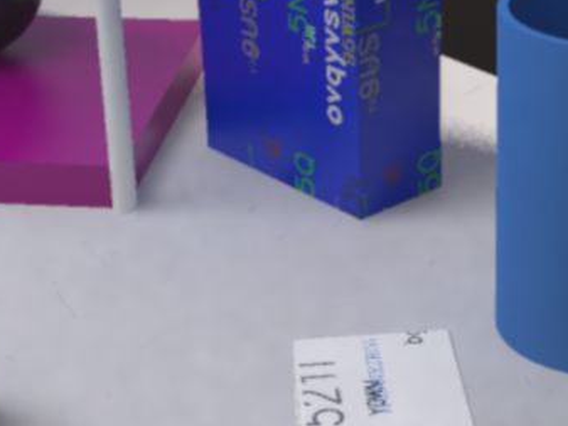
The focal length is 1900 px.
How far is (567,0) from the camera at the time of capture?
23.34 inches

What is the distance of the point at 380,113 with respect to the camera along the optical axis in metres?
0.67

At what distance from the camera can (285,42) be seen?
68.1 cm

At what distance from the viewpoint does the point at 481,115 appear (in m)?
0.76

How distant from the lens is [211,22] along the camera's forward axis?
0.71 meters

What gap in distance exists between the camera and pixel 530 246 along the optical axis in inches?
22.49

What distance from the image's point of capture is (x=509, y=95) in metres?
0.56

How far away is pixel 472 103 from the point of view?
77.2 cm
